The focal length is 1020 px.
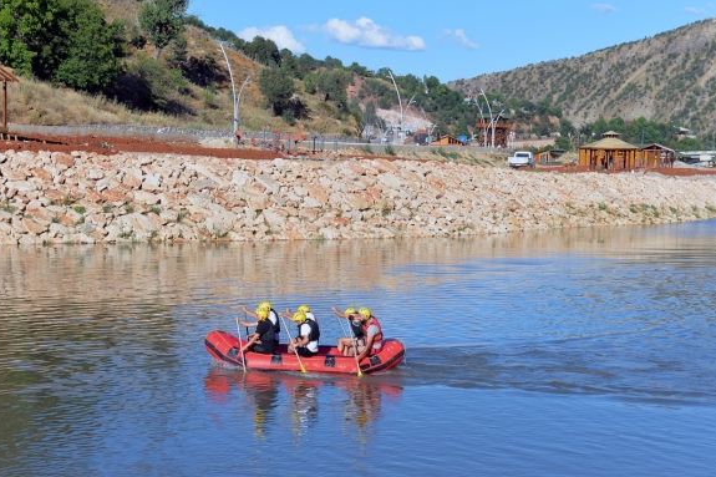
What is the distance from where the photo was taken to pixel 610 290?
30841 millimetres

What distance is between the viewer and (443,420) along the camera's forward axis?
1635 centimetres

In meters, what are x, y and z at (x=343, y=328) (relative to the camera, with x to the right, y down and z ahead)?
(-0.34, 2.02, 22.90)

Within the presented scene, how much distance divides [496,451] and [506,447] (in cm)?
23

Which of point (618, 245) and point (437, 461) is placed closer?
point (437, 461)

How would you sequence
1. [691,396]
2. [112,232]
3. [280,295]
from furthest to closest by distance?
[112,232]
[280,295]
[691,396]

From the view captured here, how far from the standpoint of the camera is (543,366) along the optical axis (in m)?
20.0

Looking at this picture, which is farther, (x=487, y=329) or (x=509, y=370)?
(x=487, y=329)

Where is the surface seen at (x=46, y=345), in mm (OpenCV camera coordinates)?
(-6628, 2280, 21567)

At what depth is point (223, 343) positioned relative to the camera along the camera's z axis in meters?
19.8

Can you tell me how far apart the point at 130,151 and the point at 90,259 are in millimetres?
15073

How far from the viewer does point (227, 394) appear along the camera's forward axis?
18.1 m

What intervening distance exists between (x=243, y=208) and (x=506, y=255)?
1226 centimetres

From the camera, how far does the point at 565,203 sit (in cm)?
6266

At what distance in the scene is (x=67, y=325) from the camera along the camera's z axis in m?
23.8

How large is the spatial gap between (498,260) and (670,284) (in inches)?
310

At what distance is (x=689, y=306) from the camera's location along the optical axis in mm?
27533

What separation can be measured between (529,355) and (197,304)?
1000 cm

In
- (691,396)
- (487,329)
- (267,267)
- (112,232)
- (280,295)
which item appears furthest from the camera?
(112,232)

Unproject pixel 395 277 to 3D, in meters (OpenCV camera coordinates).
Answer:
(1.21, 1.25, 32.90)

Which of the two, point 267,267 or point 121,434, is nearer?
point 121,434

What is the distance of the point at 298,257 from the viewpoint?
3811 cm

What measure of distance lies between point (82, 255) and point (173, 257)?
324cm
